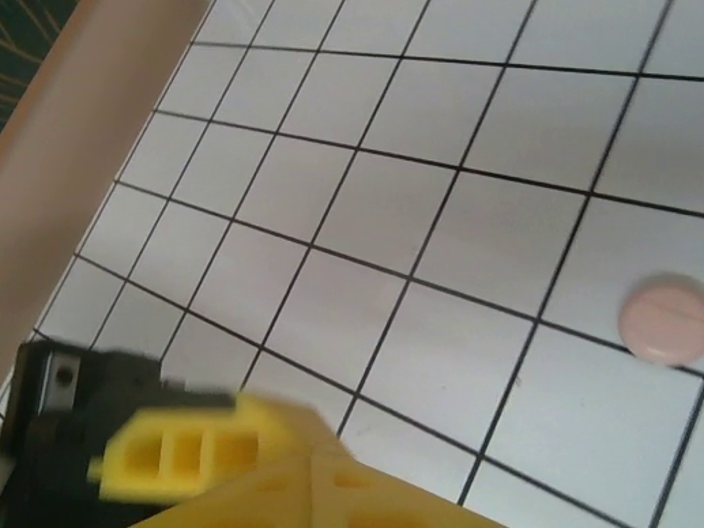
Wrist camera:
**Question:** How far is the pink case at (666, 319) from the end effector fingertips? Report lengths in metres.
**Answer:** 0.31 m

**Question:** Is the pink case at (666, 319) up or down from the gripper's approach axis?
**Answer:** down

